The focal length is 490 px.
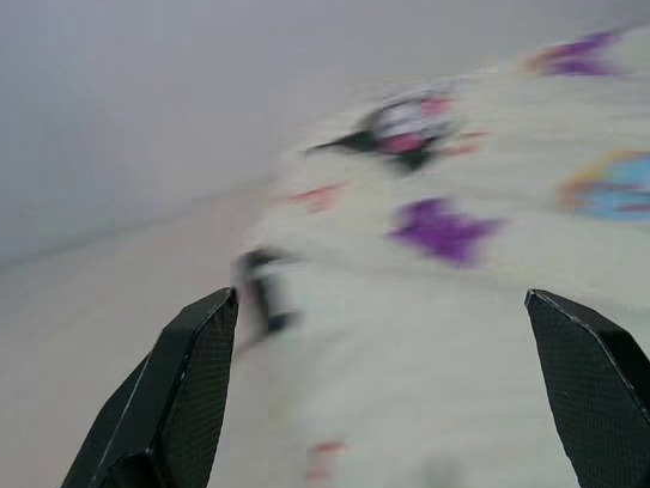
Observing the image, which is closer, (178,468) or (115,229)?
(178,468)

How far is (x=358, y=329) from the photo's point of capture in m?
0.346

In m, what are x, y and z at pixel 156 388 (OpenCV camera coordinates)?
(-0.026, 0.022, 0.075)

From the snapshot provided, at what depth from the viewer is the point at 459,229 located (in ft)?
1.368

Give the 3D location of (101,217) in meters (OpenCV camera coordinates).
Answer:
(-0.404, -0.049, 0.887)

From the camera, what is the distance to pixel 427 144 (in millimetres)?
653

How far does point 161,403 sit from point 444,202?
421mm

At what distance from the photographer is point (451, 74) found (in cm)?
81.4

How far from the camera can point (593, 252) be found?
33.5 cm

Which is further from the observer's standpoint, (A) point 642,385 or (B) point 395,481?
(B) point 395,481

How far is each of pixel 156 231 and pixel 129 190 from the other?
89 millimetres

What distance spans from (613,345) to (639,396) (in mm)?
11

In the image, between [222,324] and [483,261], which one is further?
[483,261]

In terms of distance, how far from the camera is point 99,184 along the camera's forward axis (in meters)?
0.866

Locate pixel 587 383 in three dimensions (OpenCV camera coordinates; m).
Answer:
(0.047, 0.025, 0.084)

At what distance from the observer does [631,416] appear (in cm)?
7.1

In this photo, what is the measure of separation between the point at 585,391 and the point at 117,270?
83.8 centimetres

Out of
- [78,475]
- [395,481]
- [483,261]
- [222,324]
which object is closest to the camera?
[78,475]

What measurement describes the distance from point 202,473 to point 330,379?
0.248 metres

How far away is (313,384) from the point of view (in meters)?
0.332

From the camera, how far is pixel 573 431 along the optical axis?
8.9 centimetres

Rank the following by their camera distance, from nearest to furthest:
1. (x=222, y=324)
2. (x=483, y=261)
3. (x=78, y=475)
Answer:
(x=78, y=475) < (x=222, y=324) < (x=483, y=261)

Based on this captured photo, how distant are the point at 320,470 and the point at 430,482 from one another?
8.4 centimetres
